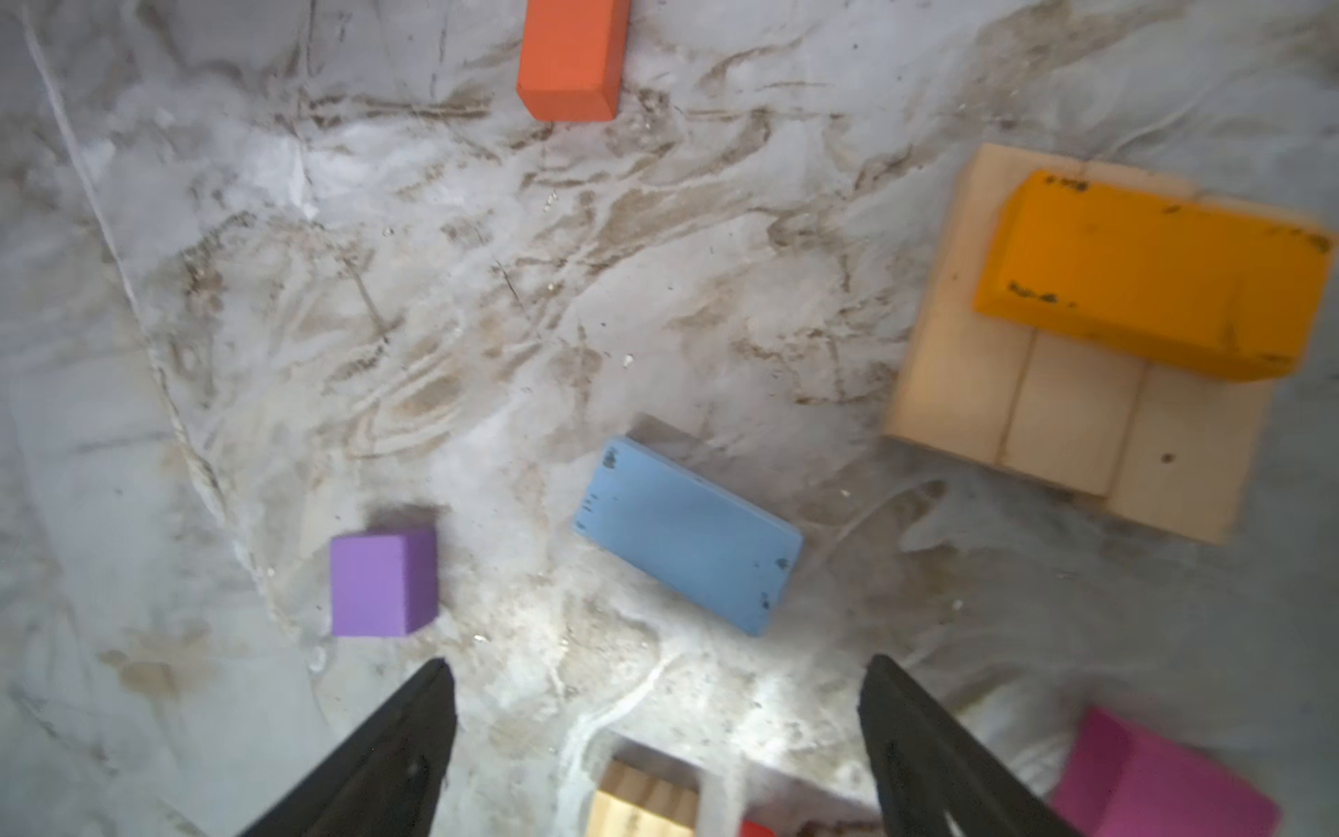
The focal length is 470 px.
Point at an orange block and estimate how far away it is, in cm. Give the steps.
Position in the image: (574, 42)
Edge pixels: (521, 53), (622, 64)
Size in pixels = sqrt((622 - 521)^2 + (64 - 53)^2) = 102 px
Real size ≈ 3.2 cm
Distance from the camera = focal length * real size / size in pixels = 470 * 3.2 / 102 = 14.7 cm
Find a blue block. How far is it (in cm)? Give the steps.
Position in the image: (657, 515)
Edge pixels: (590, 483), (784, 586)
Size in pixels = sqrt((784 - 590)^2 + (586 - 483)^2) = 220 px
Real size ≈ 6.0 cm
Distance from the camera = focal length * real size / size in pixels = 470 * 6.0 / 220 = 12.8 cm
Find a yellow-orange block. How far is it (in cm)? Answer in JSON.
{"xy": [1188, 283], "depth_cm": 9.9}
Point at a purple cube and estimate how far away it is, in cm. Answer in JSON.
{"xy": [383, 568], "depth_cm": 15.0}
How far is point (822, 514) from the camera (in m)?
0.139
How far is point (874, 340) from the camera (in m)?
0.138
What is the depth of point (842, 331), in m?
0.140
